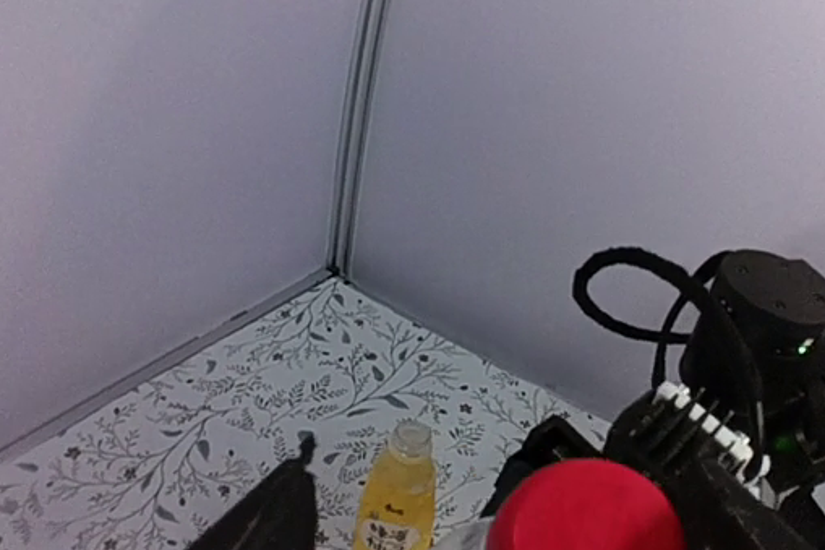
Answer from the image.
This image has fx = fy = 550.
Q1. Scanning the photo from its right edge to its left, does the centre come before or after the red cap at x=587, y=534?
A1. after

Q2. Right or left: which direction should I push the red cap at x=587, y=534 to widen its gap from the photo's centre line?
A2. right

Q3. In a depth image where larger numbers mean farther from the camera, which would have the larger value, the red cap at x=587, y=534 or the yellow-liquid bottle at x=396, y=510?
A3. the yellow-liquid bottle

